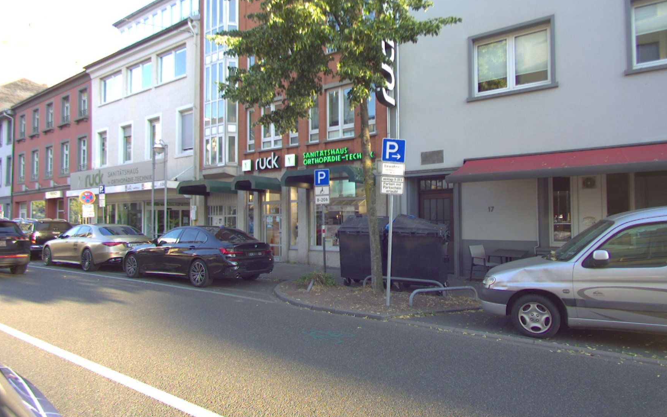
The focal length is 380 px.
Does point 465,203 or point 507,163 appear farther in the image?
point 465,203

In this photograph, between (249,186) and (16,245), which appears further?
(249,186)

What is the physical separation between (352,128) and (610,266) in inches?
338

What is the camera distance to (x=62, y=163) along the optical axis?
936 inches

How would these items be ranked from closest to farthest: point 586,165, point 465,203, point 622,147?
1. point 586,165
2. point 622,147
3. point 465,203

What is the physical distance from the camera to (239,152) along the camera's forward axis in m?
14.7

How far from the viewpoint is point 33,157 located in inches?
1039

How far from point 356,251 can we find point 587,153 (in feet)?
17.6

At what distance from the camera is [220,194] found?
50.8ft

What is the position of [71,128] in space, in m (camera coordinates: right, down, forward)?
(-15.78, -4.71, 23.00)

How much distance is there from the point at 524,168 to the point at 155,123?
55.1ft

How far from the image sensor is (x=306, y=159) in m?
12.8

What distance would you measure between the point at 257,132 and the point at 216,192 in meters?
2.64

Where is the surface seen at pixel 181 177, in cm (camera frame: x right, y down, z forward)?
(-670, -133, 1684)

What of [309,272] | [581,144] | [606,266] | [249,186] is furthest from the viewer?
[249,186]

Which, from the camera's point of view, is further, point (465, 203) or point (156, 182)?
point (156, 182)

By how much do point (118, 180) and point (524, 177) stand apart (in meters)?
16.8

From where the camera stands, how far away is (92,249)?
1177 cm

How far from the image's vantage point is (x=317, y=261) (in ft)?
41.4

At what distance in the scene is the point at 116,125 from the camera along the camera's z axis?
2013cm

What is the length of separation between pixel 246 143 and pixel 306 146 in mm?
3013

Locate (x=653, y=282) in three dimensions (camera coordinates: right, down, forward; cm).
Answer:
(366, 82, 434)

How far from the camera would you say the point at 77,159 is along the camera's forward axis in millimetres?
22461
